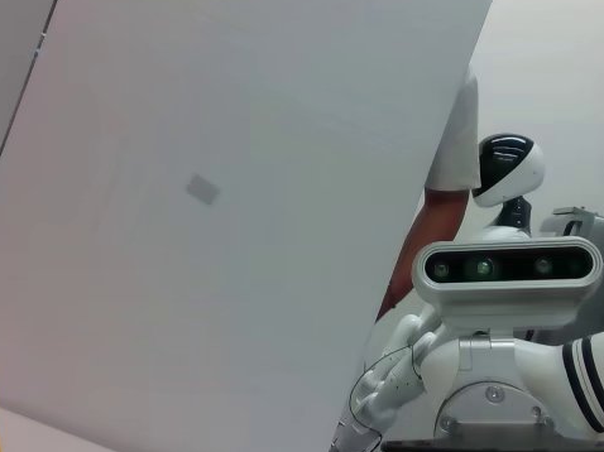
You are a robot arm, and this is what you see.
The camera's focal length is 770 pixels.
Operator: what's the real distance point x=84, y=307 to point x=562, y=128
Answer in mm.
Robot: 2125 mm
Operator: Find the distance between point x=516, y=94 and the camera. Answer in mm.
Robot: 2551 mm
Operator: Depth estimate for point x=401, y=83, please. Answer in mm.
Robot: 747 mm
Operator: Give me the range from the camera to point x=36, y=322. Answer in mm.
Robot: 766 mm
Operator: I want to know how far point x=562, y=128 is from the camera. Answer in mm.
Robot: 2549 mm
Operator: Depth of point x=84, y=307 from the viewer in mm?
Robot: 764 mm
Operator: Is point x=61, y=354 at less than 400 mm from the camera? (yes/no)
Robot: no
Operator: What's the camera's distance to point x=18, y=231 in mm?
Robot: 766 mm
